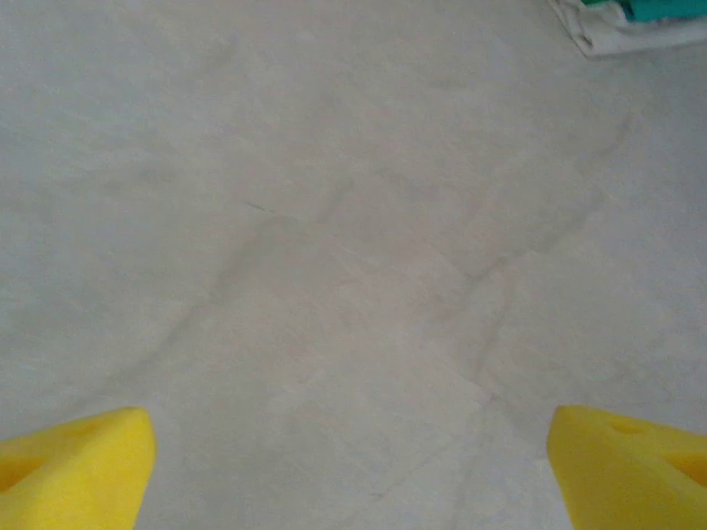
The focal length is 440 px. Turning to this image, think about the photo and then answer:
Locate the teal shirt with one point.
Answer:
(663, 10)

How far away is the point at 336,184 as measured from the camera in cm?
30.2

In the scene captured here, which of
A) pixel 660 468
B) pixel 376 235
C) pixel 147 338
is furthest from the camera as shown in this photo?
pixel 376 235

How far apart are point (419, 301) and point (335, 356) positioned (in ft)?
0.223

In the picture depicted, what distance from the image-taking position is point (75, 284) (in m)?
0.246

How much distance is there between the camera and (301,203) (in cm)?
29.2

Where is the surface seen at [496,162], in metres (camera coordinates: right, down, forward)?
(0.118, -0.082, 0.341)

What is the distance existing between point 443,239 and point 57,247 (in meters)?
0.244

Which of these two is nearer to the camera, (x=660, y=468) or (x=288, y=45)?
(x=660, y=468)

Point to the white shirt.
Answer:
(619, 42)

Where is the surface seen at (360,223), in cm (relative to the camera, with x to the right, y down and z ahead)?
(0.9, -2.9, 29.8)

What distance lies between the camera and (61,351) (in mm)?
234

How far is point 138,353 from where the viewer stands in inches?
9.54

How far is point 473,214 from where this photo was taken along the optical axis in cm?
32.1

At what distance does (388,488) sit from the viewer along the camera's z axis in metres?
0.251

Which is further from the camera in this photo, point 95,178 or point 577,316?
point 577,316

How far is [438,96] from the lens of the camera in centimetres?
34.7

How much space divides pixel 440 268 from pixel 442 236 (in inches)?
0.96

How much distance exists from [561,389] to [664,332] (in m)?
0.108
